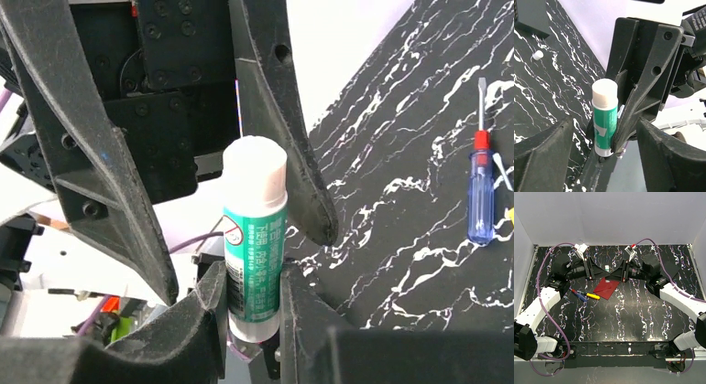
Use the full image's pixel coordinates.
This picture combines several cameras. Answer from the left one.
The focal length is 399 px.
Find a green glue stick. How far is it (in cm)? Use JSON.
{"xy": [255, 248], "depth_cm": 11.9}
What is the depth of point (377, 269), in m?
0.47
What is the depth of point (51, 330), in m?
2.43
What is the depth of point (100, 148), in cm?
12.8
